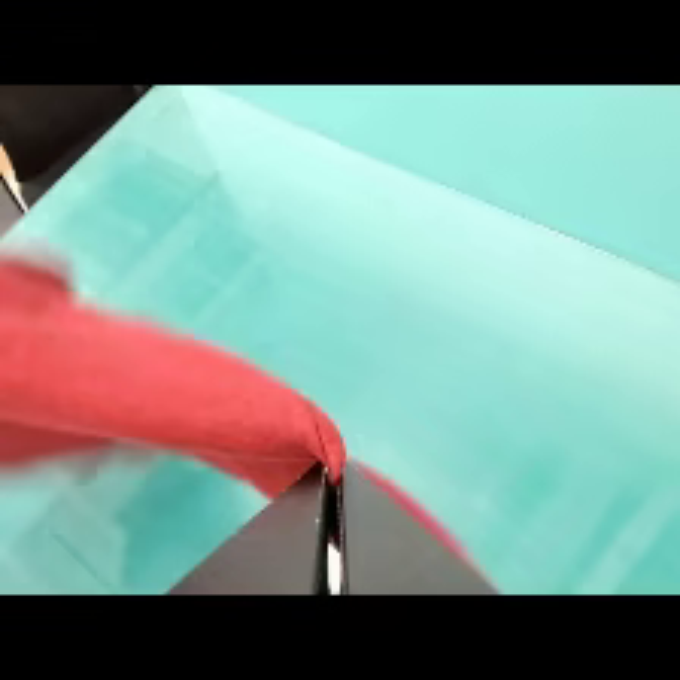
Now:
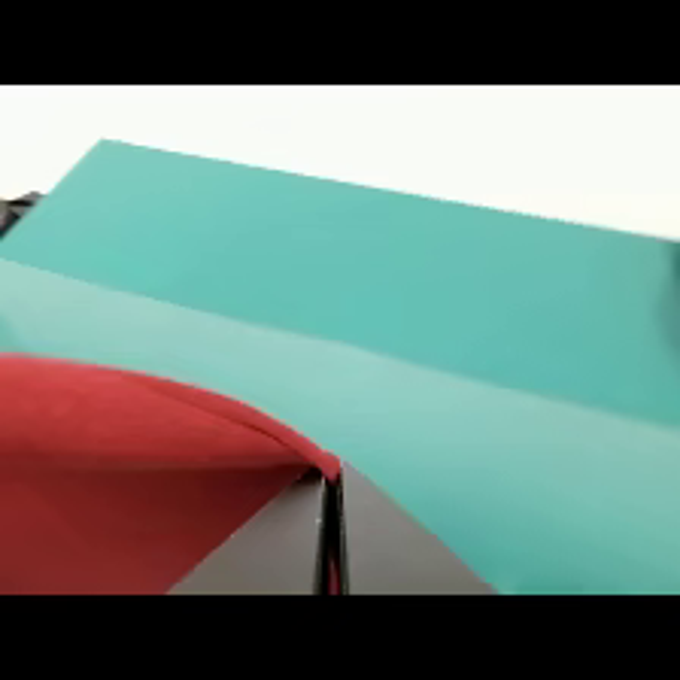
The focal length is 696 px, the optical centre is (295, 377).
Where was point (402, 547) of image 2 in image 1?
on the gripper
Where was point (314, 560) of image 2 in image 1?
on the gripper
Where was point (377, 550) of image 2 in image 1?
on the gripper
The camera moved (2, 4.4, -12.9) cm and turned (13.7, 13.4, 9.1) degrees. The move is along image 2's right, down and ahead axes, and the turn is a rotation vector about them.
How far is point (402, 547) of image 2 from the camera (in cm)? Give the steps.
In image 1: it moves with the camera, so can't triangulate
Depth ≈ 12.1 cm
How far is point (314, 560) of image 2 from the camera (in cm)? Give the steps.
In image 1: it moves with the camera, so can't triangulate
Depth ≈ 11.7 cm
